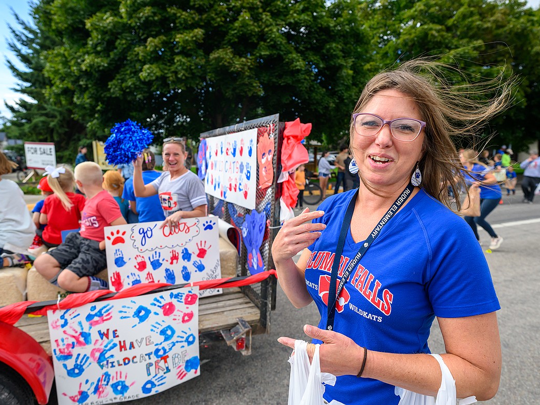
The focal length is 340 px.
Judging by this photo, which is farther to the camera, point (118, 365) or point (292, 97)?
point (292, 97)

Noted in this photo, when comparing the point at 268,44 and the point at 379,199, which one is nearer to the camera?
the point at 379,199

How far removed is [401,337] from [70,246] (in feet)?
10.0

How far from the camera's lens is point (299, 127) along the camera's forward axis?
8.52 feet

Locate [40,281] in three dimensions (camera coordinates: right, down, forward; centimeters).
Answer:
(-201, 69, 301)

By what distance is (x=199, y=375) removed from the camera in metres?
2.90

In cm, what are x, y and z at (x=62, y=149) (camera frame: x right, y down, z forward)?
(-1410, -361, 2329)

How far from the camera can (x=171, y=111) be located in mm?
15111

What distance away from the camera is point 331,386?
1313mm

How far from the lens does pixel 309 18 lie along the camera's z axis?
487 inches

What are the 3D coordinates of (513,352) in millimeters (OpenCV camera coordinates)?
(2333, 1438, 3226)

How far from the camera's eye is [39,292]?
301cm

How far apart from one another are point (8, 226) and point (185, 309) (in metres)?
1.95

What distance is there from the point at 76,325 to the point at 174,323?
2.10 ft

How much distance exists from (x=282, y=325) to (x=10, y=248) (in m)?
2.77

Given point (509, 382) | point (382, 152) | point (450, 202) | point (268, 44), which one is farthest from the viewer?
point (268, 44)

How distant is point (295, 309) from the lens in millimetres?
4106

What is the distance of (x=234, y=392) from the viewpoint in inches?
108

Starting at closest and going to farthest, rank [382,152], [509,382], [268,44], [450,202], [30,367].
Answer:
[382,152], [450,202], [30,367], [509,382], [268,44]

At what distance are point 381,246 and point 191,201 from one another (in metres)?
2.89

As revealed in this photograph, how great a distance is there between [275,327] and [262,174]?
5.92ft

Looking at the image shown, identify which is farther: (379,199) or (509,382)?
(509,382)

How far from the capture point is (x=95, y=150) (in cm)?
2361
